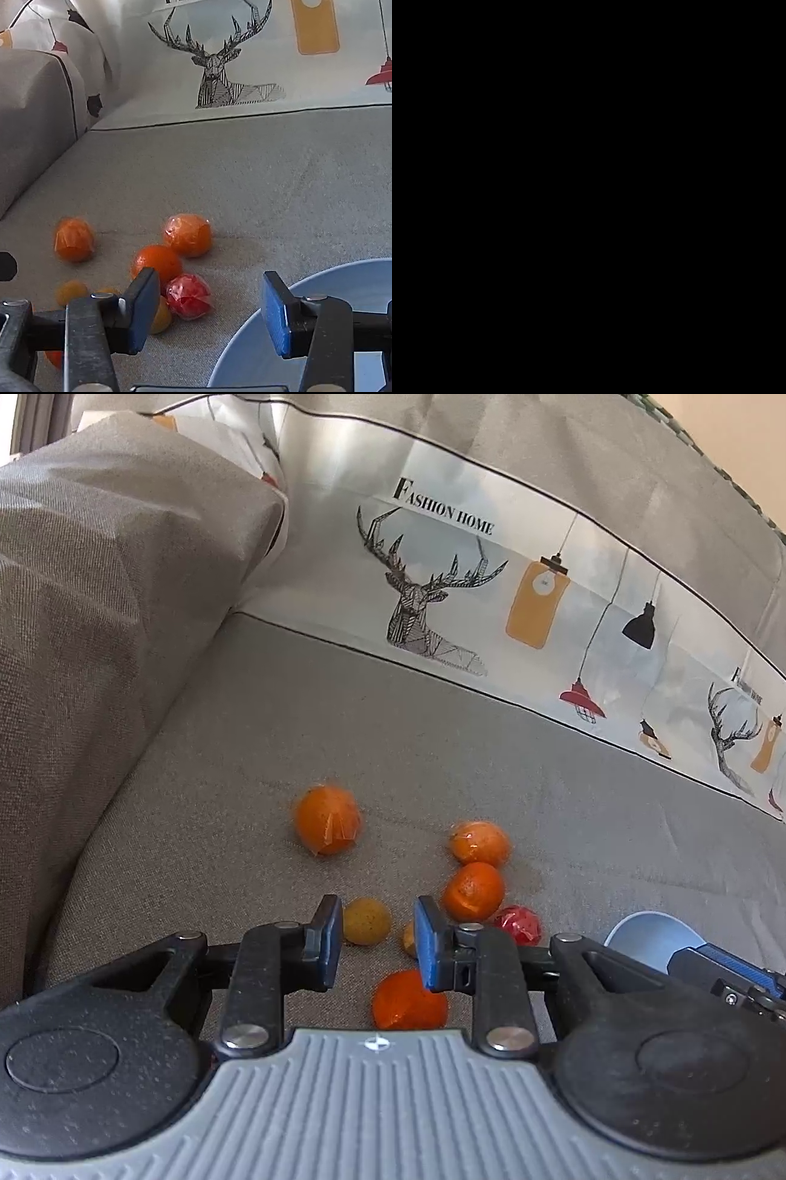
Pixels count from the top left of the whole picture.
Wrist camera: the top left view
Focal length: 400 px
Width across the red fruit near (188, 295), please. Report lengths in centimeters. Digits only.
3.0
